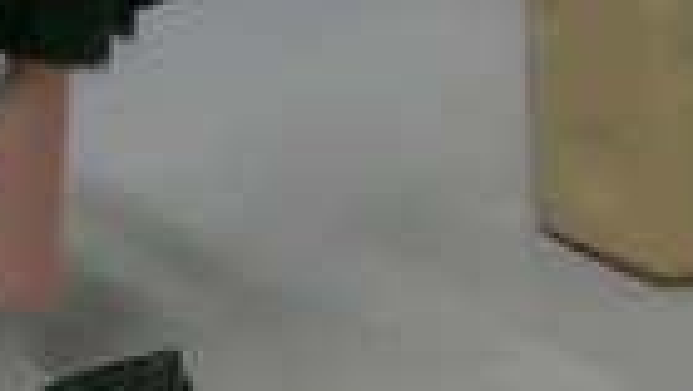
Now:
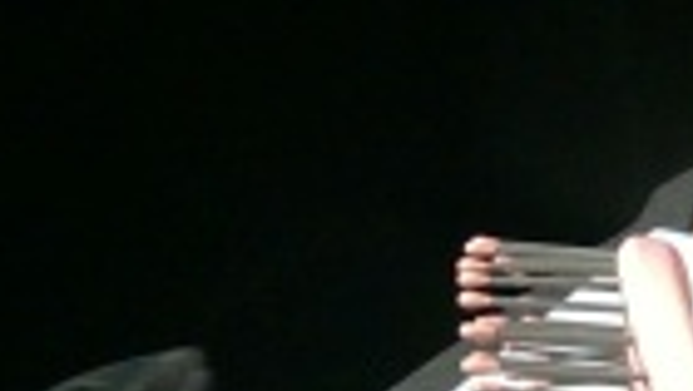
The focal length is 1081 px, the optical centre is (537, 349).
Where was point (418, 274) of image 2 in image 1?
hidden
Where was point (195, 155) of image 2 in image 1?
out of view
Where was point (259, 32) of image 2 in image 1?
out of view
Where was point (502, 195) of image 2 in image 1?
out of view
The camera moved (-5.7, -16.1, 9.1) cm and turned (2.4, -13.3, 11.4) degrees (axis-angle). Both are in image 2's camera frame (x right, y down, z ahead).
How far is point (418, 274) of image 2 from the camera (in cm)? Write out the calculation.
In image 1: hidden, so can't triangulate
Depth by eye ~ 139.1 cm
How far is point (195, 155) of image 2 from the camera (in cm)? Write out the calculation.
In image 1: out of view, so can't triangulate
Depth by eye ~ 115.4 cm
